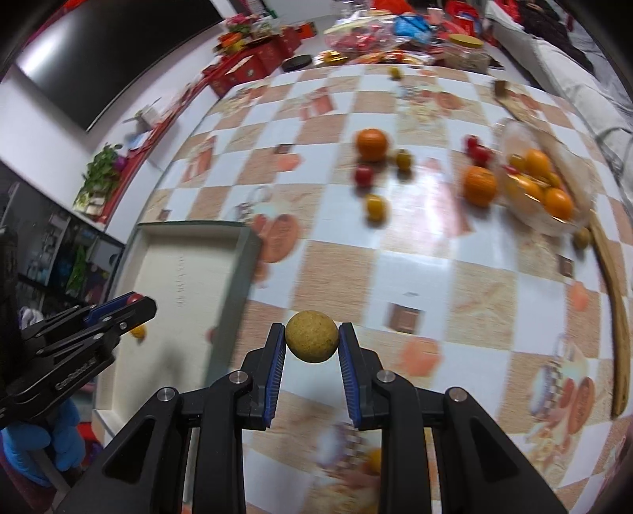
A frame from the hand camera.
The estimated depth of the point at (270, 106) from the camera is 0.34 m.
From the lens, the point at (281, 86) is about 0.37 m away.
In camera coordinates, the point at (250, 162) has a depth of 0.30 m.
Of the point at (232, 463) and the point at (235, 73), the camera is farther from the point at (235, 73).
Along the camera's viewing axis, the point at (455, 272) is 0.17 m out.
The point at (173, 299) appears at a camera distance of 0.25 m.
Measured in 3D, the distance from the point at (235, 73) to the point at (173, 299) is 1.97 m.
